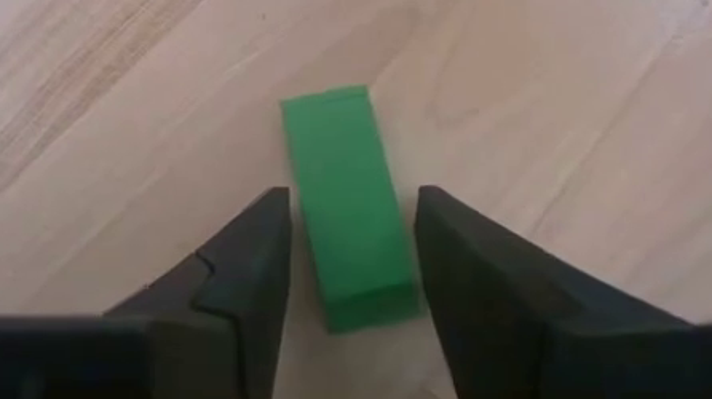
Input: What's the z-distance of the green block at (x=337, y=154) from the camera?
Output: 10.3 cm
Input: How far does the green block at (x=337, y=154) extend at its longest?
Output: 4.6 cm
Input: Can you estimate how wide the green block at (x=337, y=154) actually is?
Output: 1.8 cm
